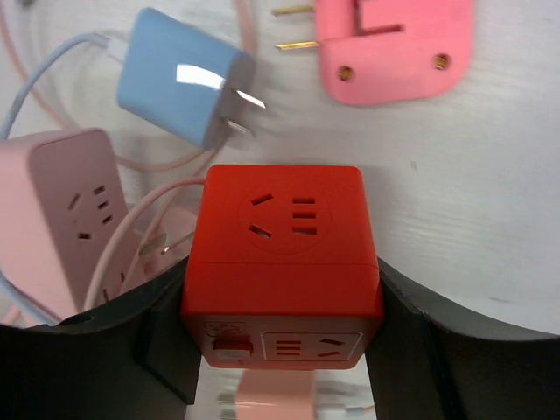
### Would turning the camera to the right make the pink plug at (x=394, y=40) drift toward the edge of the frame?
No.

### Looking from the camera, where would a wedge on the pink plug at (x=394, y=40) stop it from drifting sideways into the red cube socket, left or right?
Left.

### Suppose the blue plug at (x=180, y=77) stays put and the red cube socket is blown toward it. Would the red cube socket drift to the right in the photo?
No.

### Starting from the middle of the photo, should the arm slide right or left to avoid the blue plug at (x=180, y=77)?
Right.

